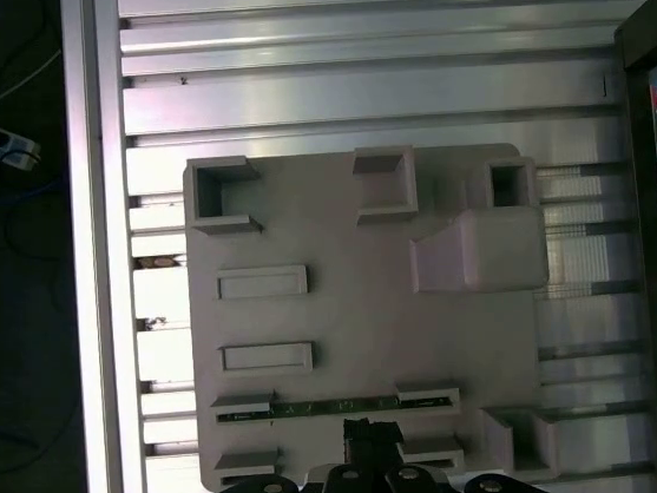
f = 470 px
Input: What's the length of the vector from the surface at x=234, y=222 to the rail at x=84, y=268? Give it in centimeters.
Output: Around 11.7 centimeters.
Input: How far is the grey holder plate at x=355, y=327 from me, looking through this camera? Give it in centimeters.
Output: I'd estimate 29.1 centimeters.
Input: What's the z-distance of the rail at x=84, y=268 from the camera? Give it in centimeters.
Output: 30.2 centimeters.
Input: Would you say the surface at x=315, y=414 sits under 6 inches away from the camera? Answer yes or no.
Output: no
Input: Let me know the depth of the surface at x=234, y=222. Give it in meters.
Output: It's roughly 0.258 meters from the lens.
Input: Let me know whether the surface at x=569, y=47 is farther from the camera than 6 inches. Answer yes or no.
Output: yes
